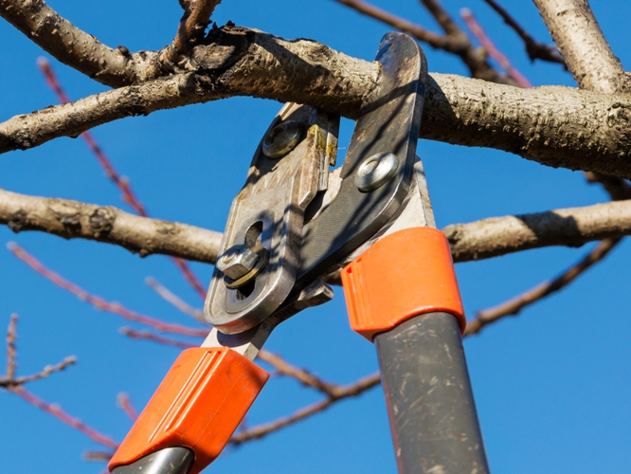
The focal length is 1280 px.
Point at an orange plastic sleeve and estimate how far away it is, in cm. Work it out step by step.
Position in the image: (401, 282)
Endpoints: (347, 304), (450, 258)
Apparent span = √((450 − 347)² + (304 − 258)²) = 113 px
True span ≈ 3.4 cm
Distance = focal length × true span ÷ apparent span = 1280 × 3.4 ÷ 113 = 38.5 cm
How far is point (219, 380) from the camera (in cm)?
40.5
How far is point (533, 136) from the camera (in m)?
0.45
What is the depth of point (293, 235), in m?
0.42
